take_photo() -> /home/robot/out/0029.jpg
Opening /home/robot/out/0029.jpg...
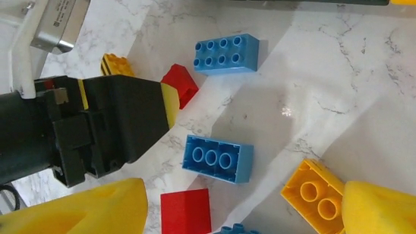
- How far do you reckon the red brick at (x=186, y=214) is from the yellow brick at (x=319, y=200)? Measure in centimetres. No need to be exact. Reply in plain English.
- A string stretched from the red brick at (x=186, y=214) to the yellow brick at (x=319, y=200) would measure 12 cm.
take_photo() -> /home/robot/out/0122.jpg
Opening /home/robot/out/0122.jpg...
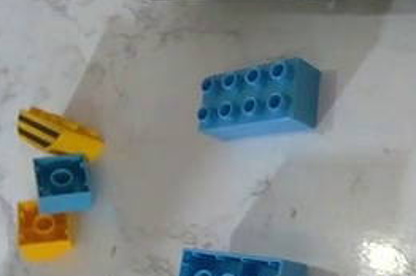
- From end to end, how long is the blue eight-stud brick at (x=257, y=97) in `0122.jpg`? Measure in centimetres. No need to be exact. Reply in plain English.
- The longest side of the blue eight-stud brick at (x=257, y=97) in `0122.jpg` is approximately 7 cm.
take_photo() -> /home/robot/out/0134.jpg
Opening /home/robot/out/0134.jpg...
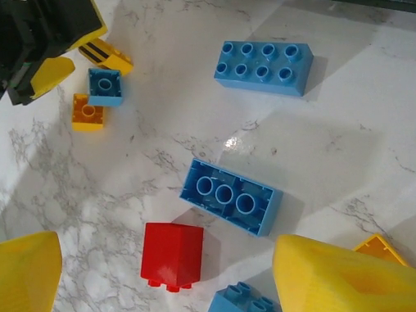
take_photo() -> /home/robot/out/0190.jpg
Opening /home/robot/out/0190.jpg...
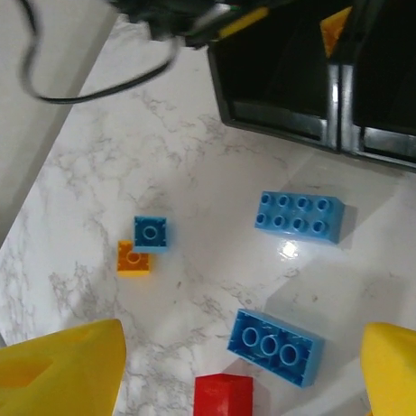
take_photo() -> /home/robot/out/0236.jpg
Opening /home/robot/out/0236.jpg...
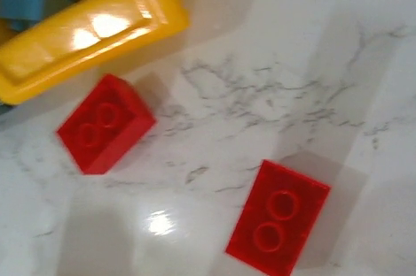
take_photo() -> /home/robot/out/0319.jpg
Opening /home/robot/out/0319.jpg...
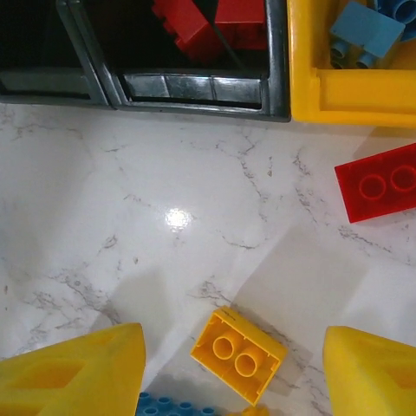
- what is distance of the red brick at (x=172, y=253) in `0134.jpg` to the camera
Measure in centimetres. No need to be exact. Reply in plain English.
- Measured from the camera, the red brick at (x=172, y=253) in `0134.jpg` is 22 cm away.
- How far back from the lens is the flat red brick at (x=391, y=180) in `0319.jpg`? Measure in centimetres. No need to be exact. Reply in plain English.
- The depth of the flat red brick at (x=391, y=180) in `0319.jpg` is 18 cm.
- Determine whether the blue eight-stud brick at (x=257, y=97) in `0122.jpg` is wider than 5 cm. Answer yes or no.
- No.
